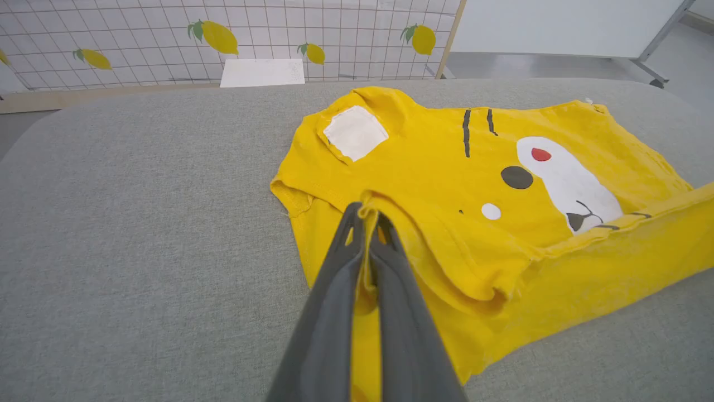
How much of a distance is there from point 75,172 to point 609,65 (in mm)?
1997

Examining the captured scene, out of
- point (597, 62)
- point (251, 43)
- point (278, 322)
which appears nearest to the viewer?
point (278, 322)

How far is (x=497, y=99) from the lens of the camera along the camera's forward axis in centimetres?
38.6

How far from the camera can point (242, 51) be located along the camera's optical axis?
2.488 feet

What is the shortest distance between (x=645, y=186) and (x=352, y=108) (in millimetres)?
339

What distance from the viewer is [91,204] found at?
232 millimetres

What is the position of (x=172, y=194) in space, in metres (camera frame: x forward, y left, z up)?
(0.242, 0.164, -0.003)

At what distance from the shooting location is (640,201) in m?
0.269

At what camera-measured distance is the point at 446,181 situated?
0.269m

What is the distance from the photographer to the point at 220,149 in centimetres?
27.7

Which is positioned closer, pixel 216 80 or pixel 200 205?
pixel 200 205

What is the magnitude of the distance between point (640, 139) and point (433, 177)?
33.6cm

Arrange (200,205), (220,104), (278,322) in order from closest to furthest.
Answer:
(278,322), (200,205), (220,104)

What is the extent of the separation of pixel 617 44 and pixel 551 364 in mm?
1681

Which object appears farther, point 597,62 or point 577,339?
point 597,62

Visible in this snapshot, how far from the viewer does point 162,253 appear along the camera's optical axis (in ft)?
0.688

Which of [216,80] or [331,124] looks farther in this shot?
[216,80]

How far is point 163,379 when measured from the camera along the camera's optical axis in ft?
0.543

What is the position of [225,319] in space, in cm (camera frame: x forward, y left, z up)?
(18.7, 9.0, -8.9)

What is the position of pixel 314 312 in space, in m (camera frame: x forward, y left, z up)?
(0.063, 0.010, -0.028)

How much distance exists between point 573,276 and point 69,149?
0.484 metres

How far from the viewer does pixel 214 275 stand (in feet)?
0.666

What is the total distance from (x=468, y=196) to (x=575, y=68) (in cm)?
151.1
